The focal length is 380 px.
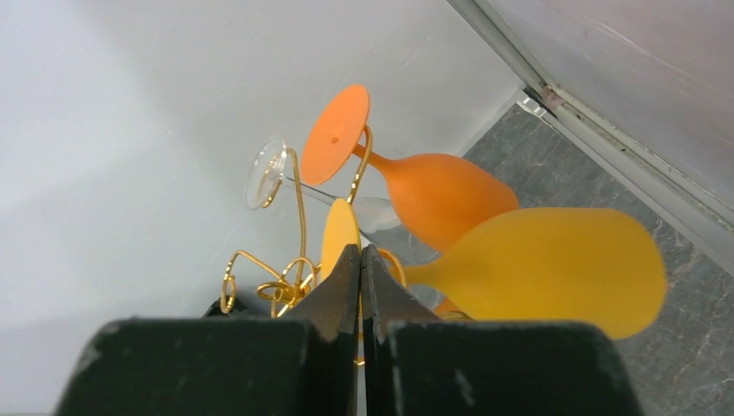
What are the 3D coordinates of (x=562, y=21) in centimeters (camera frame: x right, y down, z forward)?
(15.6, -14.9, 29.4)

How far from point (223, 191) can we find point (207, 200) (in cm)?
3.2

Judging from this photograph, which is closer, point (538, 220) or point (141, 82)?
point (538, 220)

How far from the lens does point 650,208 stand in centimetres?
39.5

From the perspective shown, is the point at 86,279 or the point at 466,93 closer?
the point at 466,93

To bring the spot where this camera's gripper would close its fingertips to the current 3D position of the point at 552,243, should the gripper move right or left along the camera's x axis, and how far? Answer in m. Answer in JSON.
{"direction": "right", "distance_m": 0.099}

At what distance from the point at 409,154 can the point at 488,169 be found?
130 millimetres

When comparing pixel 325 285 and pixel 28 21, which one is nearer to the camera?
pixel 325 285

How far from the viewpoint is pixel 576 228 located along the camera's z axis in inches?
7.88

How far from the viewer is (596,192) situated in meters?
0.440

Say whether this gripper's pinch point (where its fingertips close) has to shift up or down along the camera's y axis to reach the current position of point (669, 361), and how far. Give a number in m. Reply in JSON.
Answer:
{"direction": "down", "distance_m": 0.125}

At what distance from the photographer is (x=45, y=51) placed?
404mm

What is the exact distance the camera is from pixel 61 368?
2.560 feet

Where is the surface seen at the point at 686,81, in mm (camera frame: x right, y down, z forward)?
(185, -73, 213)

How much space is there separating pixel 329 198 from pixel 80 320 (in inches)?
20.91

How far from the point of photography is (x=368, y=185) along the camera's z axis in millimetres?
641

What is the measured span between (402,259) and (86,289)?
1.832 feet

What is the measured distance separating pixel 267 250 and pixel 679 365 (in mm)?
595

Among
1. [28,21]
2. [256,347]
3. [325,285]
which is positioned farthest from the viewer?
[28,21]

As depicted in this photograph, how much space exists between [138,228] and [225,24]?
0.356 meters

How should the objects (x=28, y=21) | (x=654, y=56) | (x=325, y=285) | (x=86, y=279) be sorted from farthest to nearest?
1. (x=86, y=279)
2. (x=28, y=21)
3. (x=654, y=56)
4. (x=325, y=285)

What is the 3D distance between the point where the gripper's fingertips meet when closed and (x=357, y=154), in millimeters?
105

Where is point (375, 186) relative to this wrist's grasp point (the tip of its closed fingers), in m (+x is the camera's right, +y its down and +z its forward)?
(0.019, -0.056, 0.499)

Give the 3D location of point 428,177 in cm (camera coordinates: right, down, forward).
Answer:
(4.7, -2.4, 27.9)

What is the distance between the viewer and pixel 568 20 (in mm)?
284

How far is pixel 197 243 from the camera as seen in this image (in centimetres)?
64.7

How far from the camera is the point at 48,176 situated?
0.498 meters
